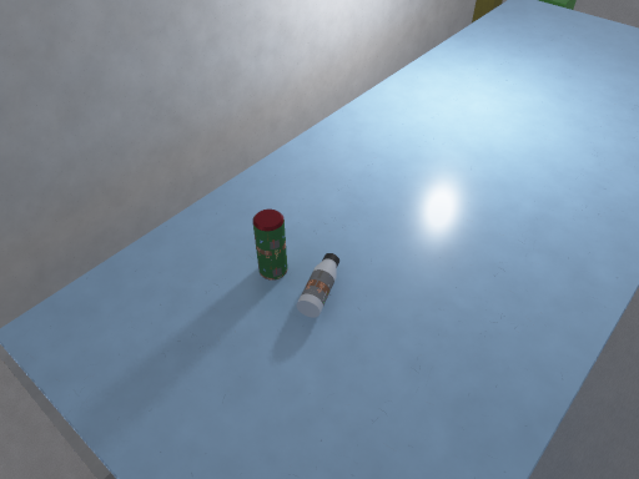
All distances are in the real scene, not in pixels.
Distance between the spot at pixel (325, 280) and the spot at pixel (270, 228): 133 mm
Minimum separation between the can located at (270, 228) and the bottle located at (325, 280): 51 mm
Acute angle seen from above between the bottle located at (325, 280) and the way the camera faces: 20 degrees
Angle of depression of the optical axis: 46 degrees
